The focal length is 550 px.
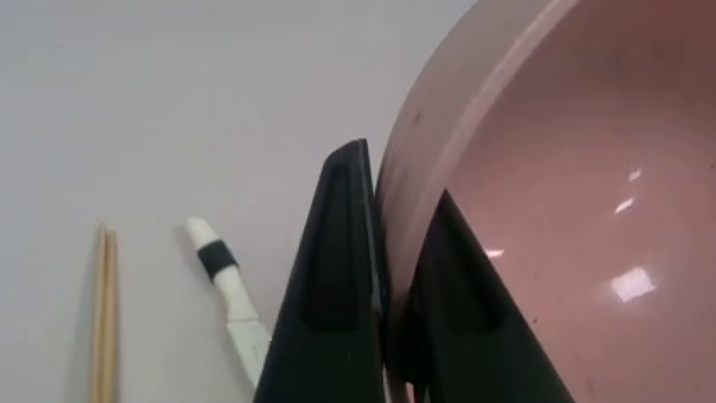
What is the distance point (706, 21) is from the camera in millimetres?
127

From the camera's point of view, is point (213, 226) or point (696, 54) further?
point (213, 226)

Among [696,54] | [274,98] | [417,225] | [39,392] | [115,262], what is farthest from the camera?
[274,98]

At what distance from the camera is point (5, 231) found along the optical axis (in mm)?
382

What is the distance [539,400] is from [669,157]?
0.365ft

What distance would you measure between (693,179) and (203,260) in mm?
329

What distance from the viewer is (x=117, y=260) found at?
39.5 centimetres

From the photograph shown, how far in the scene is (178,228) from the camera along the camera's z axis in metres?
0.426

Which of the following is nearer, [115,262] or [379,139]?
[115,262]

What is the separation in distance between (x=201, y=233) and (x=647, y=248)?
0.326 m

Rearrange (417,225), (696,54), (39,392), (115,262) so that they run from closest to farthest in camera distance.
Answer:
(417,225) < (696,54) < (39,392) < (115,262)

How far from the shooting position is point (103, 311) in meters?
0.360

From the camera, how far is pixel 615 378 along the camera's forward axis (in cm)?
15.3

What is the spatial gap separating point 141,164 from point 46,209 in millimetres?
82

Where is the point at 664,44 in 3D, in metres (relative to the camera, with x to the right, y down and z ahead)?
(0.072, -0.037, 0.132)

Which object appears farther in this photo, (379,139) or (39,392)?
(379,139)

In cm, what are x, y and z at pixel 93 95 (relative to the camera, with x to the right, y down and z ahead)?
(-24.0, -9.6, 48.8)

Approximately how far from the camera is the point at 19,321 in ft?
1.138

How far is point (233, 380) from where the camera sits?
1.197ft

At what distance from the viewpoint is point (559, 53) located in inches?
4.98

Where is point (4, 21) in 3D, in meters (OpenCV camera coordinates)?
(-0.343, -0.175, 0.515)

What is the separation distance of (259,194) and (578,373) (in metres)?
0.352

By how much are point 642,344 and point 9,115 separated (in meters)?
0.484
